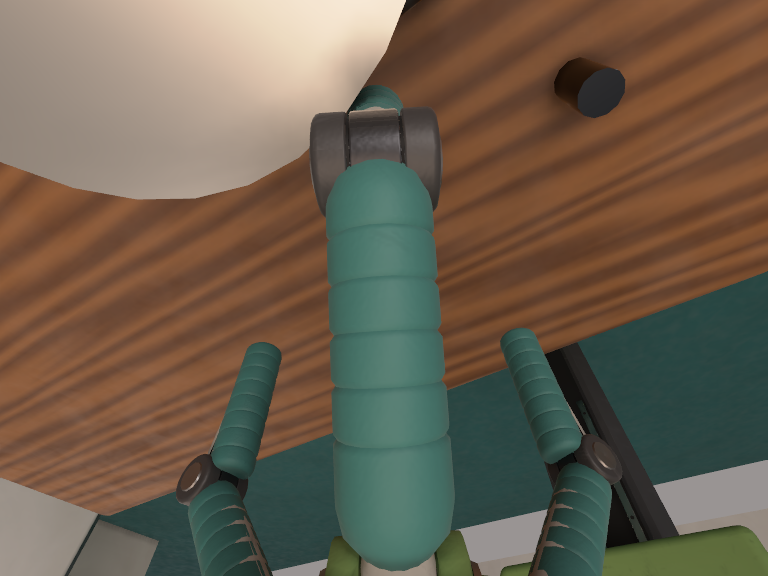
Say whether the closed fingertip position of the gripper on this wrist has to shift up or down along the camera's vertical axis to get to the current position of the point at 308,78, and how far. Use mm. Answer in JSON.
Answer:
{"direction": "up", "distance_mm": 41}

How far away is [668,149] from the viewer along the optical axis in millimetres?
209

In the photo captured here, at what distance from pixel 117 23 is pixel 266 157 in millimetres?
33

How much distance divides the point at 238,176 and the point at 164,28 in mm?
29

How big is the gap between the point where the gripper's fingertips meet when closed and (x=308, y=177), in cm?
11.8

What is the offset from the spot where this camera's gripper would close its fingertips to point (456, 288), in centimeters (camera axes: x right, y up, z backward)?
(5.1, 0.0, -13.9)

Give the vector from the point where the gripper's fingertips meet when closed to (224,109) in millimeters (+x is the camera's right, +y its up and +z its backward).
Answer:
(-33, 36, 56)

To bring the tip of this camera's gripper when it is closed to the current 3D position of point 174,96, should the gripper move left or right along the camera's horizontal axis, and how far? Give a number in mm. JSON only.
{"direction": "left", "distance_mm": 43}

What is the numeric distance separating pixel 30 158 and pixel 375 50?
7.9 cm

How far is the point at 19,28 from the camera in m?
0.069

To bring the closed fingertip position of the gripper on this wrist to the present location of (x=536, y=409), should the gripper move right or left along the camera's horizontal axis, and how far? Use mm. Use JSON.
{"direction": "right", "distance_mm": 48}

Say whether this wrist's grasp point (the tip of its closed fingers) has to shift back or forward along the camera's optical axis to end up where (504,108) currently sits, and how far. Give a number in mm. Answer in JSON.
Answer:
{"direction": "forward", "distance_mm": 64}

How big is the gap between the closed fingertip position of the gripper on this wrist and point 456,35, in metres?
0.131

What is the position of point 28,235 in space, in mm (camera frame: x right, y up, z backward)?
(-232, 34, -247)

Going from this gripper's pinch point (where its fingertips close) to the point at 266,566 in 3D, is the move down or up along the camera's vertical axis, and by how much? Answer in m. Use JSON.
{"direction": "down", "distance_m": 0.065}

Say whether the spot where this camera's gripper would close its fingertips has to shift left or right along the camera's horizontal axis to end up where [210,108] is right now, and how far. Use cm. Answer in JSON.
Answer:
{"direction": "left", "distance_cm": 3.6}

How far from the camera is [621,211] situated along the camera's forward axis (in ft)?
0.764

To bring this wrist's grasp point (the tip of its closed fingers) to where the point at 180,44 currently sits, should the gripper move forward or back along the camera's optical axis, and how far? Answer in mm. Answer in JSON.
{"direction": "back", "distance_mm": 63}

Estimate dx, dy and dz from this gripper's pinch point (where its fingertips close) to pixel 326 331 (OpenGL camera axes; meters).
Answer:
(-0.047, -0.034, -0.167)

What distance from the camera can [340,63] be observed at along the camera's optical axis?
0.236 ft
